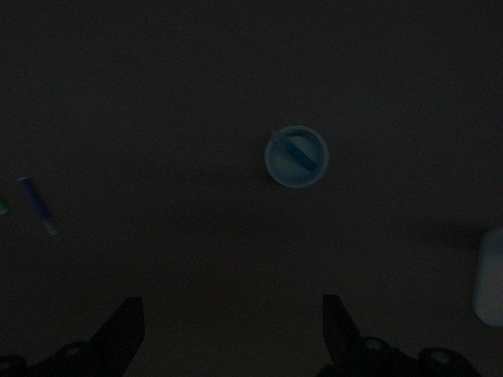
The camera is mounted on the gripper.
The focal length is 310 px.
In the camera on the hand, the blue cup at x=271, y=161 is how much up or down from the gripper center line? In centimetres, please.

I'd say 6.7 cm up.

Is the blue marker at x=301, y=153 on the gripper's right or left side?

Right, that's it.

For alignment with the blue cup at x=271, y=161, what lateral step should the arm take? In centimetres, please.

Should be 4.2 cm right.

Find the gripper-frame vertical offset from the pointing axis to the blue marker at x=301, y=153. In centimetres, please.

Go 7.9 cm up.

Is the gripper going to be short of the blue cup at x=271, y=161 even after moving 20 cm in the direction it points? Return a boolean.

true

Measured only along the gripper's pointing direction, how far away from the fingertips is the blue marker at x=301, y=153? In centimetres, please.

32.9 cm more.

